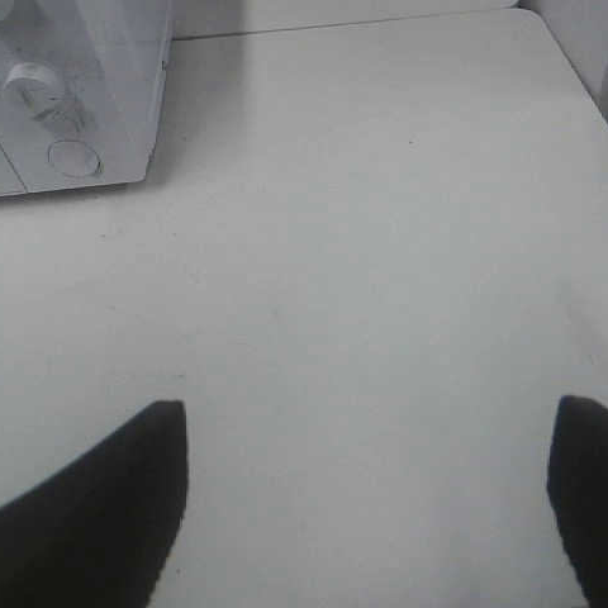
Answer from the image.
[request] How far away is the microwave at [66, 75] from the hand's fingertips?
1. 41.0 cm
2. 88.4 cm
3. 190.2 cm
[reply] 1.
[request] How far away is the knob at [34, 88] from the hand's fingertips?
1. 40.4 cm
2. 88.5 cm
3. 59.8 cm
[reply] 1.
